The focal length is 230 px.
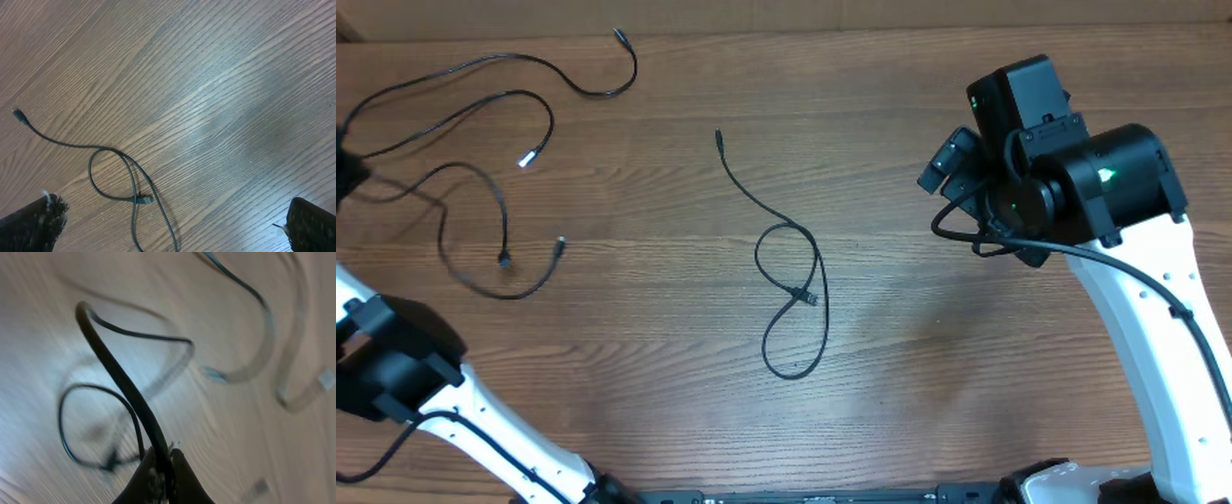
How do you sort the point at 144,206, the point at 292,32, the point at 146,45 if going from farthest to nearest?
the point at 144,206 > the point at 146,45 > the point at 292,32

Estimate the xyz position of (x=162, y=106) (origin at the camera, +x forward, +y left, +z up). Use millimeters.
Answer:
(382, 9, 33)

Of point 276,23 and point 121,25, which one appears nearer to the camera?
point 276,23

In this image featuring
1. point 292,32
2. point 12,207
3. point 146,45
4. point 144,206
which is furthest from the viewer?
point 12,207

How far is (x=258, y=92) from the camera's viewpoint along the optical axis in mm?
337

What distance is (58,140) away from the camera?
44.8cm

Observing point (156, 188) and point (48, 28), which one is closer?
point (156, 188)

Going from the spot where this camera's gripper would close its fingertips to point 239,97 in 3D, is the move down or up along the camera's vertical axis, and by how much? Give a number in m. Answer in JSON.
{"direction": "up", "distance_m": 0.078}

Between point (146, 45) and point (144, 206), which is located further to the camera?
point (144, 206)

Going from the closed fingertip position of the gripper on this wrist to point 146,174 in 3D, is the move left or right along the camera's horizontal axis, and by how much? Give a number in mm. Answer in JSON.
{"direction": "left", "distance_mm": 41}

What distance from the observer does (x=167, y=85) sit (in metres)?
0.376

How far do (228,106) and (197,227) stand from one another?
0.693 ft

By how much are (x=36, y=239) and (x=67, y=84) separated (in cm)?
39.9

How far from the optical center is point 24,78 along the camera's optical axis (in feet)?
1.506

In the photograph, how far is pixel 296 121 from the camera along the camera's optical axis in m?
0.324

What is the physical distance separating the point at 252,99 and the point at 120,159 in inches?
9.79

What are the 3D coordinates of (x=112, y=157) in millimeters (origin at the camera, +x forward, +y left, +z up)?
(417, 99, -58)

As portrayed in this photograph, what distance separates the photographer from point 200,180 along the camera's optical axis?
374 mm

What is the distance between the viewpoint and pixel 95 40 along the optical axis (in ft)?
1.337

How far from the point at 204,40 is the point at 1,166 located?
48.7 centimetres

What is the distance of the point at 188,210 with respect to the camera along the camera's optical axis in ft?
1.261

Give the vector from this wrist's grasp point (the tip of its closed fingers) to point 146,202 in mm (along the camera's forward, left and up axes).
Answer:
(308, 41, -101)

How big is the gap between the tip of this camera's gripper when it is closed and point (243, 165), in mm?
283

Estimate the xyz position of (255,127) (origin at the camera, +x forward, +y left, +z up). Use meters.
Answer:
(0.342, -0.135, -0.002)

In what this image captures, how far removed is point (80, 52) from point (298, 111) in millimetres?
379

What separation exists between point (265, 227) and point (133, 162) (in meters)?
0.242

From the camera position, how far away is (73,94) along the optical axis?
0.430m
